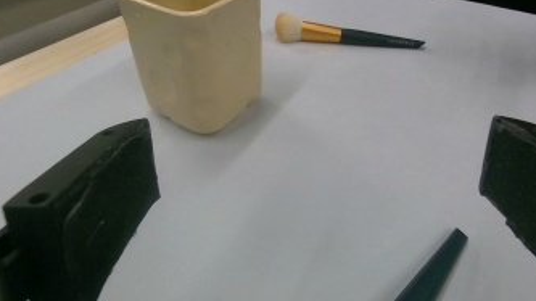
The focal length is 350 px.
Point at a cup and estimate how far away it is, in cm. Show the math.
Location: (216, 74)
Endpoints: (135, 65), (259, 30)
Size in the image = sqrt((259 - 135)**2 + (65 - 30)**2) = 129 px
Actual size ~ 9.8 cm
Distance = focal length * actual size / size in the image = 350 * 9.8 / 129 = 26.6 cm
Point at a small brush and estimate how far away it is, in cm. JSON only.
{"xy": [296, 29], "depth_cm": 40.1}
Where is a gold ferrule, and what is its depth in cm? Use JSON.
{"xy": [317, 32], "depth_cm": 40.3}
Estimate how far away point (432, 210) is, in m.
0.24
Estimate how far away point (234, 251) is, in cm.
21.0
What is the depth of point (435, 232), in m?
0.22
